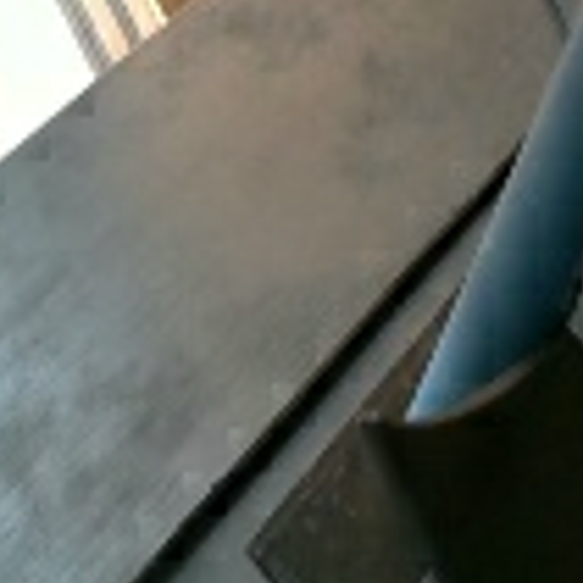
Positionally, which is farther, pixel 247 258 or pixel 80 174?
pixel 80 174

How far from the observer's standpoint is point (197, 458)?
375 millimetres

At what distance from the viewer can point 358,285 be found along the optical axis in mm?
414

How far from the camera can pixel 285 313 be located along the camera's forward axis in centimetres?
40.9

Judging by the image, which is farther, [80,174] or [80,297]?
[80,174]

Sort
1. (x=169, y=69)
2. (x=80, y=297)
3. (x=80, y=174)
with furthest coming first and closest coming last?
(x=169, y=69) > (x=80, y=174) > (x=80, y=297)

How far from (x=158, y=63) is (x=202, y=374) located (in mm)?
167

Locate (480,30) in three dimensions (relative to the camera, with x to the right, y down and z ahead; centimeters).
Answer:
(11.0, -11.4, 49.6)

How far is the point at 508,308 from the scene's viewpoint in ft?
0.52

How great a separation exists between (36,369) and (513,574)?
0.29m

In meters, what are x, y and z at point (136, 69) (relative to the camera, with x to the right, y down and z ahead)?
(-0.088, -0.095, 0.498)

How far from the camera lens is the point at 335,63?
1.601ft

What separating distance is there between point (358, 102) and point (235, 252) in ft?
0.33

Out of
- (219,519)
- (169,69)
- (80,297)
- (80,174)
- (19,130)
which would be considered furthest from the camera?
(19,130)

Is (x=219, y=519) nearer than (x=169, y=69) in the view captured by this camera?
Yes

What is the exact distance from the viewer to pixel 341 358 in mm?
402

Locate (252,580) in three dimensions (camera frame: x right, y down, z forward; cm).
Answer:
(-1.3, 7.8, 31.6)

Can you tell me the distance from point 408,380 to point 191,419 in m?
0.15

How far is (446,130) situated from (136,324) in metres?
0.18

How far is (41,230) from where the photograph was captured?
445 millimetres

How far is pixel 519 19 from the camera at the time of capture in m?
0.50

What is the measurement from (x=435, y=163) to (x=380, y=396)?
0.21m

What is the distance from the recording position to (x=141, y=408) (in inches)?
15.34
